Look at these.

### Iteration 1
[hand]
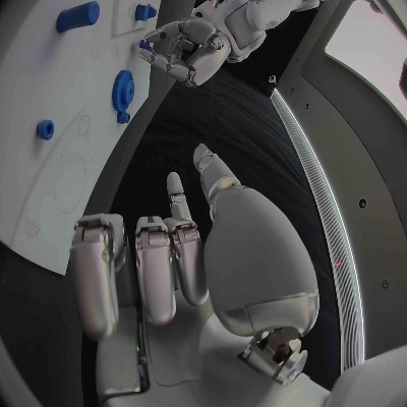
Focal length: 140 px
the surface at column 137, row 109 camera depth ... 0.30 meters
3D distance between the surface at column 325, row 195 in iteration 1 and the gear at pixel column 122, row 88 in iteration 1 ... 1.97 meters

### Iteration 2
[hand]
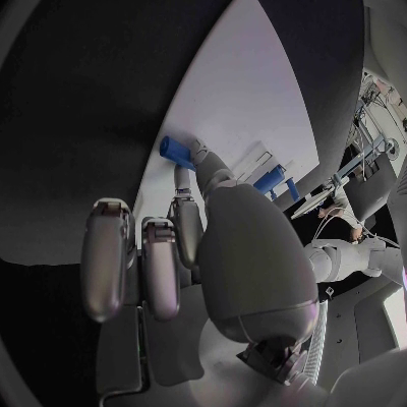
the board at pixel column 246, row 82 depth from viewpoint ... 0.09 meters
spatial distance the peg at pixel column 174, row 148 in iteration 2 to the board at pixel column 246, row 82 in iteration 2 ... 0.07 meters

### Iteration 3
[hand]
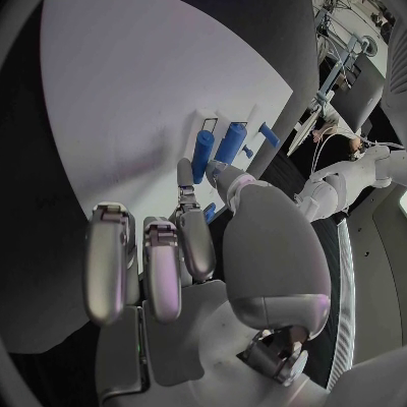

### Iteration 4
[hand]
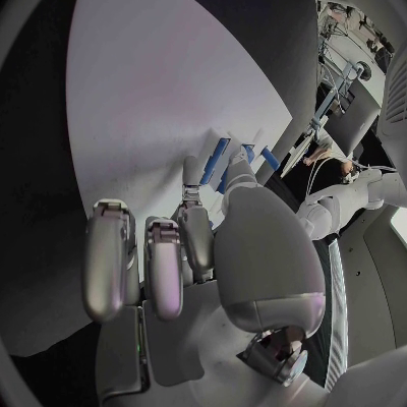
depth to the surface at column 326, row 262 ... 1.78 meters
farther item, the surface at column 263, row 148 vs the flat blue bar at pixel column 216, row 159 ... The surface at column 263, row 148
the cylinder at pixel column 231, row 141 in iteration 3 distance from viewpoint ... 0.15 meters
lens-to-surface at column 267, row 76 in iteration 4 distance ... 0.12 meters
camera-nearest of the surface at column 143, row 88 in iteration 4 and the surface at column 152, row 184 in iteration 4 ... The surface at column 143, row 88 in iteration 4
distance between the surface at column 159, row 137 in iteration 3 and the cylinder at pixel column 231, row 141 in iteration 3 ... 0.08 meters
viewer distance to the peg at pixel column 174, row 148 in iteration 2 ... 0.11 meters
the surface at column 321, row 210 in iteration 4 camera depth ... 0.29 meters
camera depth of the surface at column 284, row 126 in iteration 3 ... 0.40 meters
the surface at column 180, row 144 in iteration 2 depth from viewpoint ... 0.11 meters
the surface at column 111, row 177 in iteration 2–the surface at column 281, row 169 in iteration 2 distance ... 0.22 meters
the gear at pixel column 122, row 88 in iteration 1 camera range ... 0.18 meters
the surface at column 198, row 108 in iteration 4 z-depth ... 0.10 meters
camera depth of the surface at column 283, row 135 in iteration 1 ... 1.80 meters
